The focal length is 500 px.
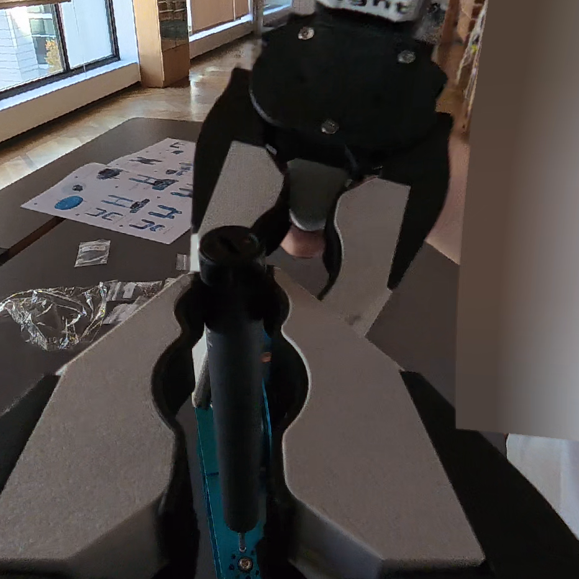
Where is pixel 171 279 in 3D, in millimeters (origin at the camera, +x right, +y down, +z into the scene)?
(-147, -9, 591)

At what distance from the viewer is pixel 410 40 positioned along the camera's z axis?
209 millimetres

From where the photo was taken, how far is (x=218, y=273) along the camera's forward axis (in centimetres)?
12.0

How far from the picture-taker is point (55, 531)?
0.204 ft

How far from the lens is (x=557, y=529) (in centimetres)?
7.0

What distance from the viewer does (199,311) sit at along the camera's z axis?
127 mm

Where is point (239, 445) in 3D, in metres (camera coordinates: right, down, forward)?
(-0.019, 0.055, 0.170)

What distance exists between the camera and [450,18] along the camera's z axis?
525.3 centimetres

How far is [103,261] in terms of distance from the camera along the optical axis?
0.63 metres

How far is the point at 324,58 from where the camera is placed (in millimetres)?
205

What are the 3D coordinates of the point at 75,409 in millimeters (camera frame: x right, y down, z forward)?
(-38, 21, 82)

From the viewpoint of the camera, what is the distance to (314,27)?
209mm
